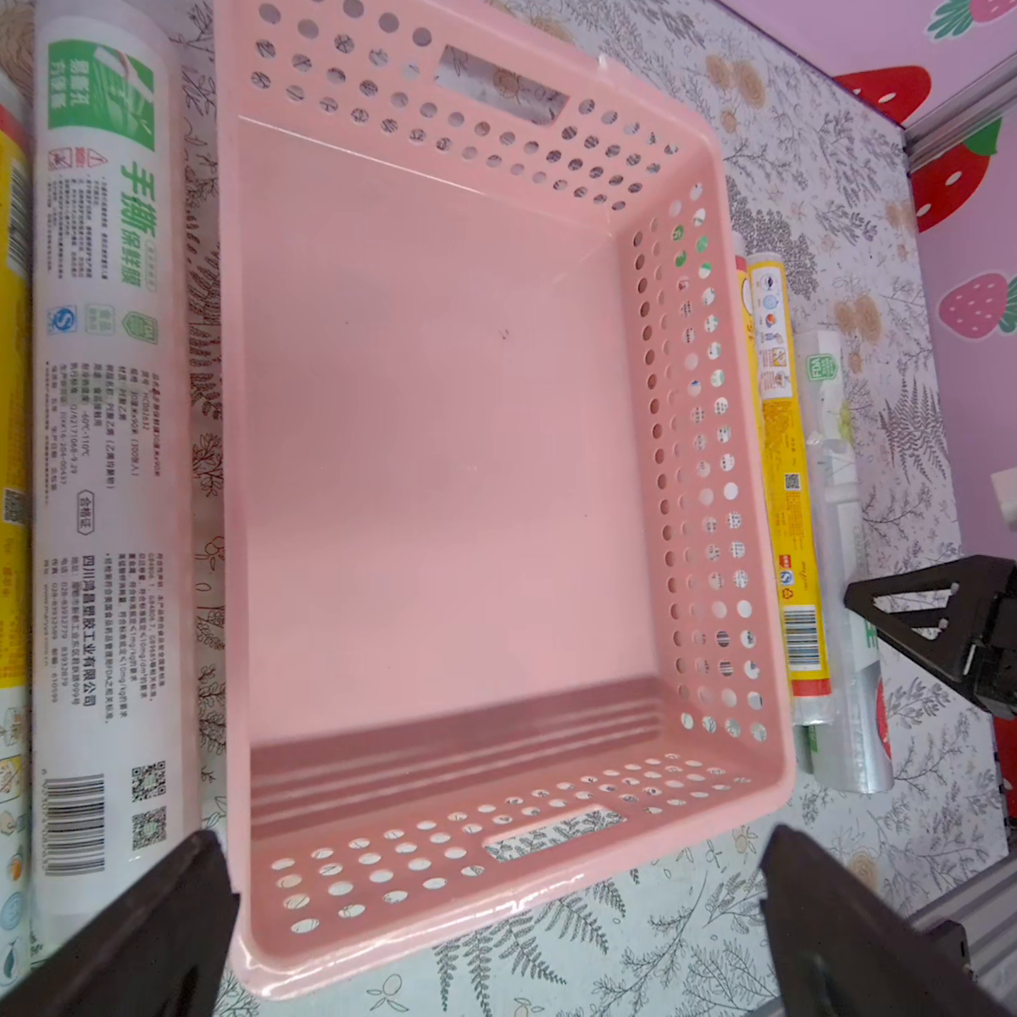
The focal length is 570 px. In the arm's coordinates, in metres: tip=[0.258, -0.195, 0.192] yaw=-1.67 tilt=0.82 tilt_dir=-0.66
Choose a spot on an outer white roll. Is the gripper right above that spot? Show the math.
Outer white roll: at (115, 736)
Spot straight below the gripper: (305, 722)
Offset right in the picture ≈ -0.066 m
Offset up in the picture ≈ 0.006 m, after correcting for the viewing angle (in raw pixels, the point is below the landing spot)
Picture right, in the arm's axes = (cos(yaw), sin(yaw)) = (cos(-1.67), sin(-1.67)) = (-0.099, -0.995)
Picture up, in the arm's axes = (-sin(yaw), cos(yaw)) = (0.995, -0.099)
Move = offset right × picture right + offset up × picture up = -0.066 × (-0.099, -0.995) + 0.006 × (0.995, -0.099) = (0.013, 0.065) m
New position = tip + move = (0.258, -0.195) + (0.013, 0.065) = (0.271, -0.130) m
Length of the move = √(0.013² + 0.065²) = 0.066 m
Lined up (within 0.02 m)? 0.066 ≥ 0.02, so no
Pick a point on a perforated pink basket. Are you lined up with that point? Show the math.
Perforated pink basket: at (511, 711)
Spot straight below the gripper: (305, 722)
Offset right in the picture ≈ 0.103 m
Offset up in the picture ≈ -0.001 m
Picture right, in the arm's axes = (cos(yaw), sin(yaw)) = (cos(-1.67), sin(-1.67)) = (-0.099, -0.995)
Picture up, in the arm's axes = (-sin(yaw), cos(yaw)) = (0.995, -0.099)
Move = offset right × picture right + offset up × picture up = 0.103 × (-0.099, -0.995) + (-0.001) × (0.995, -0.099) = (-0.011, -0.102) m
New position = tip + move = (0.258, -0.195) + (-0.011, -0.102) = (0.247, -0.297) m
Length of the move = √((-0.011)² + (-0.102)²) = 0.103 m
Lined up (within 0.02 m)? 0.103 ≥ 0.02, so no
